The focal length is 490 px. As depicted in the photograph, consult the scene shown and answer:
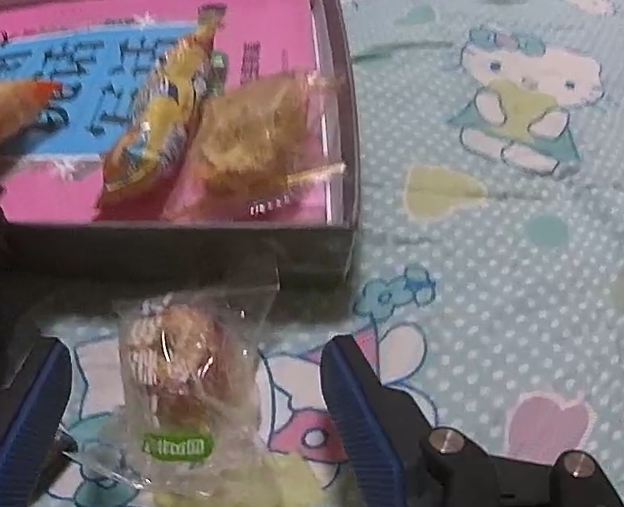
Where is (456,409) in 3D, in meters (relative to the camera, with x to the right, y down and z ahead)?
(0.046, 0.047, 0.140)

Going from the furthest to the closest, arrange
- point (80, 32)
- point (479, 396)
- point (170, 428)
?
point (80, 32) > point (479, 396) > point (170, 428)

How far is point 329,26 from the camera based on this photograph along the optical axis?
9.24 inches

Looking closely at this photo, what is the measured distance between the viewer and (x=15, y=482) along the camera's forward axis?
69 mm

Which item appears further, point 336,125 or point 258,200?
point 336,125

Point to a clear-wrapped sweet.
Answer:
(184,379)

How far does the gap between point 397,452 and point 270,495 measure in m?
0.061

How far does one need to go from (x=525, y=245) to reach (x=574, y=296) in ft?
0.094

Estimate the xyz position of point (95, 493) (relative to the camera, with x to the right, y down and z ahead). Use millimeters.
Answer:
(-62, 76, 126)

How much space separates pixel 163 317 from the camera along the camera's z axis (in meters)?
0.133

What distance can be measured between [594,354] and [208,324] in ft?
0.436

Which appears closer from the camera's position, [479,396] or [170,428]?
[170,428]

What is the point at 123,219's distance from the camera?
0.177m

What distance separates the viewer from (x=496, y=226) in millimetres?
185

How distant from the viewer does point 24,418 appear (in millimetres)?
77

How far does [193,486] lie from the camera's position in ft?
0.409

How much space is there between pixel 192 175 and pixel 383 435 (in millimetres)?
113

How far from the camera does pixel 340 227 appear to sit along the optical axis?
0.477 feet
